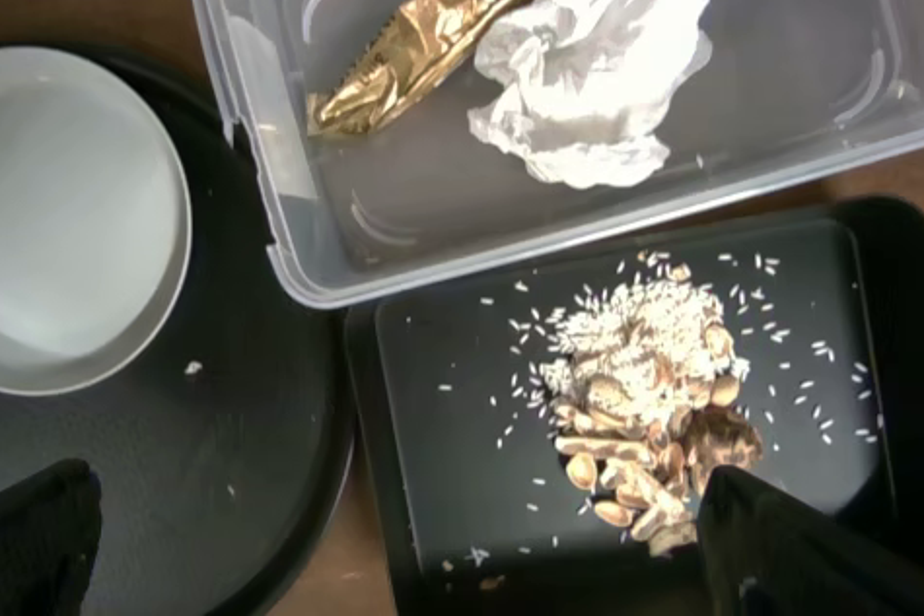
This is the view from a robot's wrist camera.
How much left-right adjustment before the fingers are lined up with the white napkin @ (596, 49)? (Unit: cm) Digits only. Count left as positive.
-8.6
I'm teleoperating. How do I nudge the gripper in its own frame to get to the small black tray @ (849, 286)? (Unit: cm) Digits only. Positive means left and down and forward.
-22.9, 7.1, 21.4
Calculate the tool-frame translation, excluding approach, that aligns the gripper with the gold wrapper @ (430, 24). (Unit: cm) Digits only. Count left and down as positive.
-1.6, -5.0
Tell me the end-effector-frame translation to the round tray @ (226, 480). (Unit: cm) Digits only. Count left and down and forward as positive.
9.6, 18.6, 19.9
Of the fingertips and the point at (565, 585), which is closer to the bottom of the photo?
the point at (565, 585)
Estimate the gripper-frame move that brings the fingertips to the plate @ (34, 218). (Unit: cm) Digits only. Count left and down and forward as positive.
20.7, 5.3, 26.2
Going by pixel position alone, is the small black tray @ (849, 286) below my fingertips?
no
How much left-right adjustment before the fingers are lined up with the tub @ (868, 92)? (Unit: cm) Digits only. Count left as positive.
-23.4
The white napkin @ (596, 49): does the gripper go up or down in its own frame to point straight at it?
up
